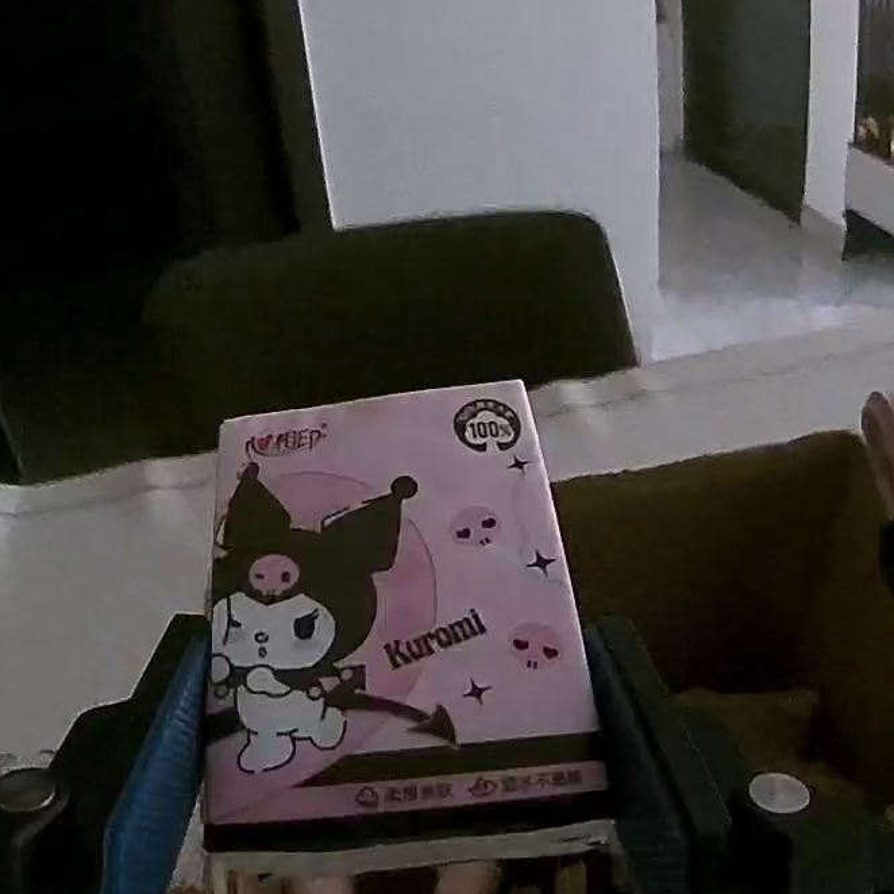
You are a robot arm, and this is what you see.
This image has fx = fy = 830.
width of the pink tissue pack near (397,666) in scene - 0.050 metres
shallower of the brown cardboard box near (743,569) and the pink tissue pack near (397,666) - The pink tissue pack
